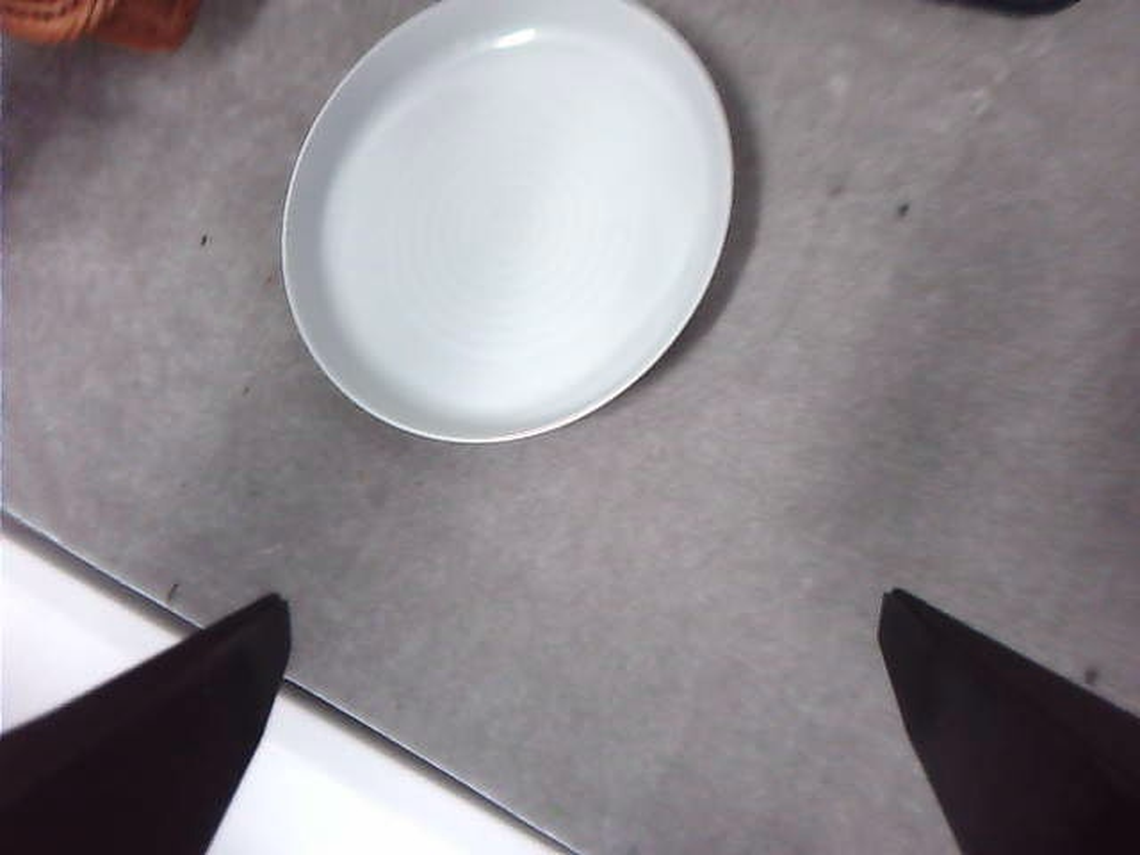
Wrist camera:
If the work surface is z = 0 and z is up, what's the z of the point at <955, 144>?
0 millimeters
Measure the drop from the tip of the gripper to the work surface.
170 millimeters
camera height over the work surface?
292 millimeters
